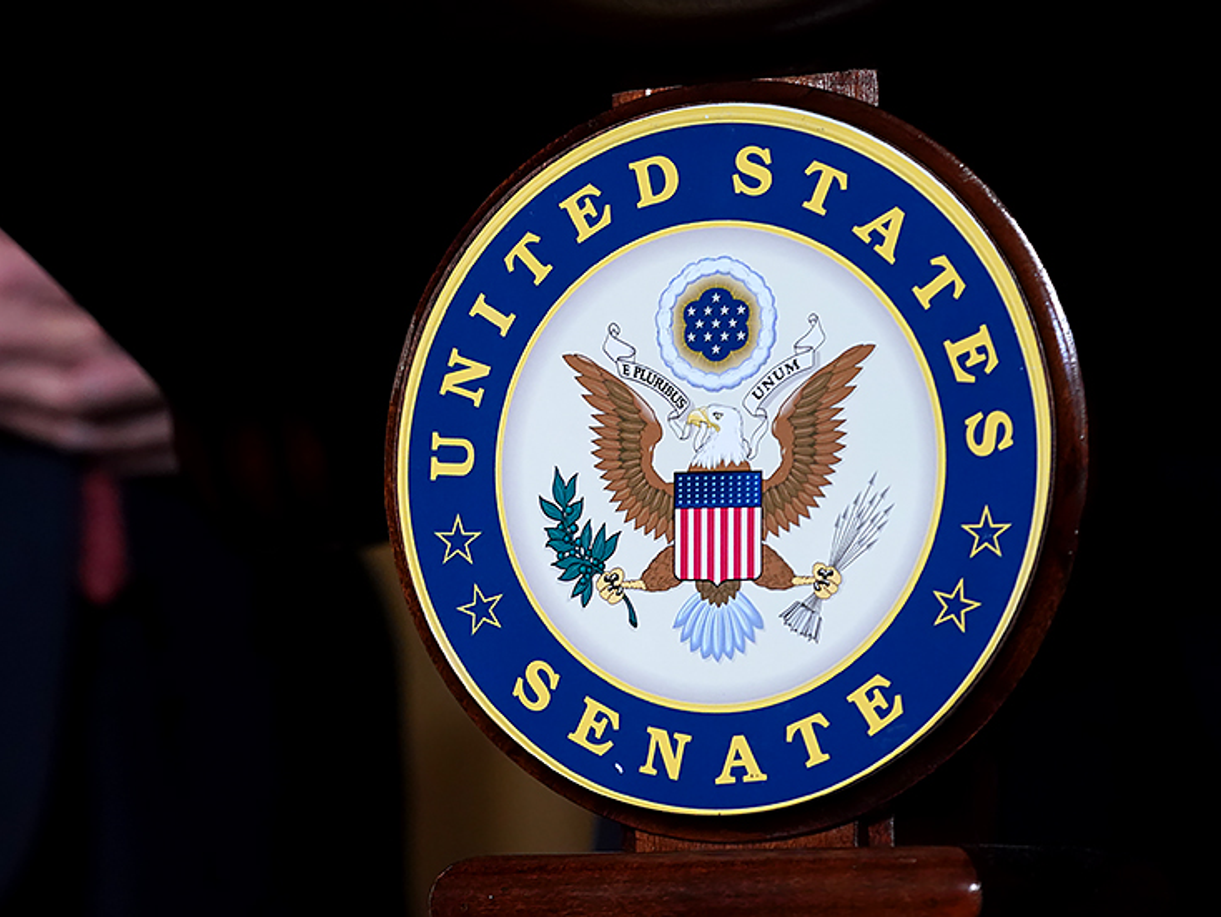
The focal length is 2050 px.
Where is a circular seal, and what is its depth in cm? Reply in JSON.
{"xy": [736, 458], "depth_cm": 99.0}
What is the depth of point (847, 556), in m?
0.964
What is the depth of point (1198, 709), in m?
1.272
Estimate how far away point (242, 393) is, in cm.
137.2
